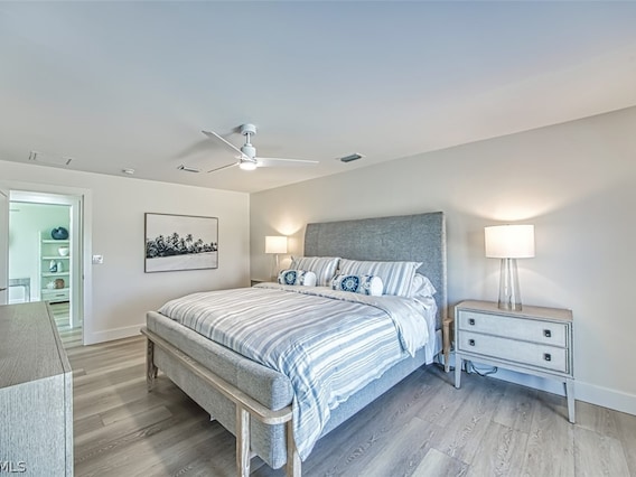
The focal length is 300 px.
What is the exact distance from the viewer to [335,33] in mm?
1553

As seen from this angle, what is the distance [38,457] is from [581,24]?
116 inches

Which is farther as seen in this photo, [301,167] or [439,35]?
[301,167]

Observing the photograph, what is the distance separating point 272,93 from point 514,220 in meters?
2.60

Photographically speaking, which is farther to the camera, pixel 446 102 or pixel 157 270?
pixel 157 270

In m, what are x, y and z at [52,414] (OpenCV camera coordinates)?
(-0.91, 0.60, 0.99)

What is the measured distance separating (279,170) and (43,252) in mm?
6440

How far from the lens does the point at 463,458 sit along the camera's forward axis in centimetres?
199

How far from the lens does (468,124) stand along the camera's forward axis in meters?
2.80

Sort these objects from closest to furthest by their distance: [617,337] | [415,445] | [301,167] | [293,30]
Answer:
1. [293,30]
2. [415,445]
3. [617,337]
4. [301,167]

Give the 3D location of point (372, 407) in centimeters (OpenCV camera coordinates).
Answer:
(46, 144, 260)

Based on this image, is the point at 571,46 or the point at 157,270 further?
the point at 157,270

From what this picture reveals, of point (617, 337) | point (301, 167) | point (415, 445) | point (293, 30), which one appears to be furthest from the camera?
point (301, 167)

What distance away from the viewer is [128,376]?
3101 millimetres

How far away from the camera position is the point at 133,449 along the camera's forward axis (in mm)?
1996

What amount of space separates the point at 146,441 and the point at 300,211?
3.68 meters

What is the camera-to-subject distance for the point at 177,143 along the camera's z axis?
304cm

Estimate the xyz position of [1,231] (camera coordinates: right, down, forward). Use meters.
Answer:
(-3.49, -0.08, 3.15)

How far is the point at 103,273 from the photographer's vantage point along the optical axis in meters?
4.24

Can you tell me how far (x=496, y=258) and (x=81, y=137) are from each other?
4.15 metres

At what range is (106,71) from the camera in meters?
1.78

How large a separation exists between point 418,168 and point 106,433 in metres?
3.92

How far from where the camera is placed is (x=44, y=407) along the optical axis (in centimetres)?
98
